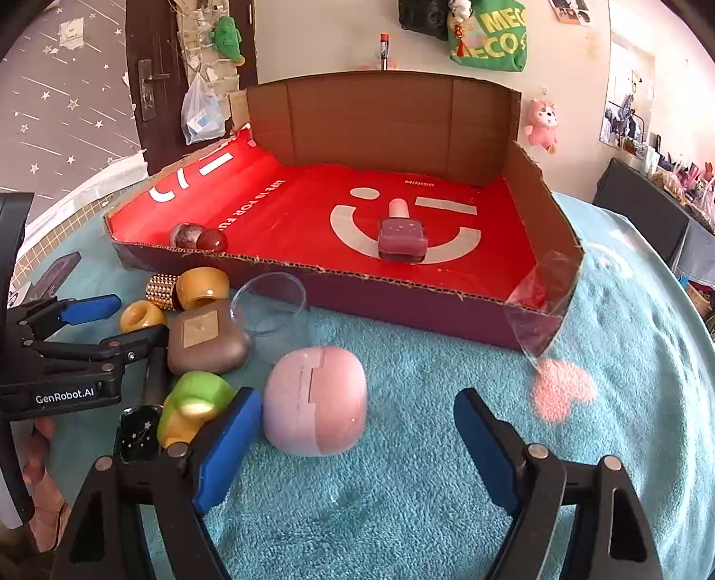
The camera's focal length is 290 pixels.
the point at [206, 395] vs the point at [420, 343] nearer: the point at [206, 395]
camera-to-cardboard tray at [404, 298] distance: 13.9 centimeters
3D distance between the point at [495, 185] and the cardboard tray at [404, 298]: 25.5 centimeters
